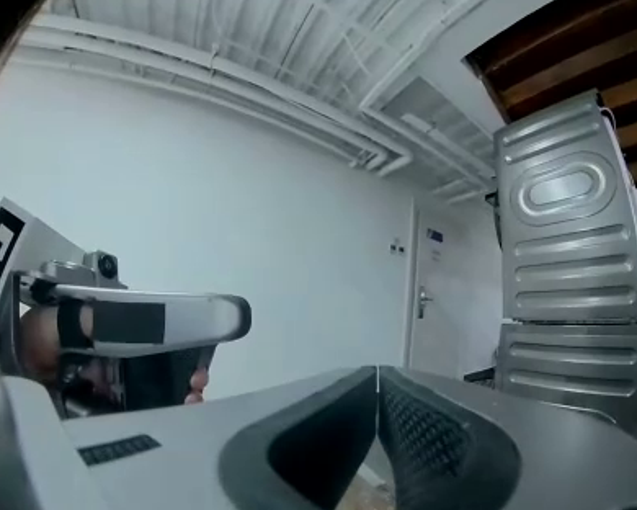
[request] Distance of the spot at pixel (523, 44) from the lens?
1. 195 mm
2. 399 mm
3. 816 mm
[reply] 3
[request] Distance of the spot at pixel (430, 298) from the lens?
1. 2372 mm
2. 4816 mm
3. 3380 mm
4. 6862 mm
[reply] 1
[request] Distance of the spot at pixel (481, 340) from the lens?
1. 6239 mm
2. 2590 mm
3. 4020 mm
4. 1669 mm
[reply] 2
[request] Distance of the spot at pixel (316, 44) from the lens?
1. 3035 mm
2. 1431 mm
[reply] 2
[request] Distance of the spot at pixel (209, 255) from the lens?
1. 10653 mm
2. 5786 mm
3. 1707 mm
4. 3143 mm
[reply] 3
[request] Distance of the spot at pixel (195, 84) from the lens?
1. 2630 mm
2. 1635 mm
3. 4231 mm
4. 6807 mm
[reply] 2
